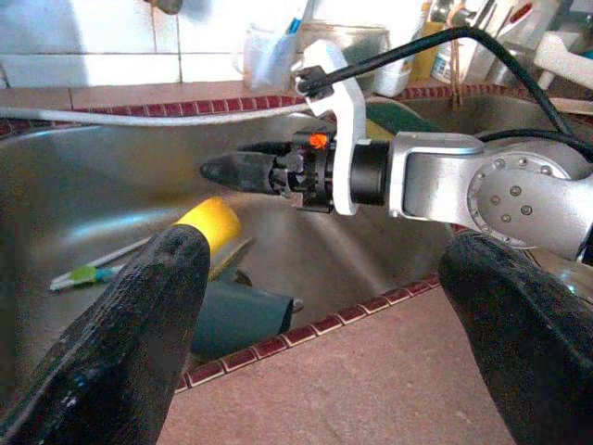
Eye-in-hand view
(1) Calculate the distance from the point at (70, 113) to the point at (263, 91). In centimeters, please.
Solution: 23.1 cm.
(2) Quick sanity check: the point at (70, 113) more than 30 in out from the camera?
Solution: No.
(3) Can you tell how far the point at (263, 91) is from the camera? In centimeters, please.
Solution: 50.1 cm.
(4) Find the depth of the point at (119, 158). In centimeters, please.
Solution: 42.5 cm.
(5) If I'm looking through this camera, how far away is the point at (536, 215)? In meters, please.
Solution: 0.200 m.
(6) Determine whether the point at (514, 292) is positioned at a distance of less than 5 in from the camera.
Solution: Yes.
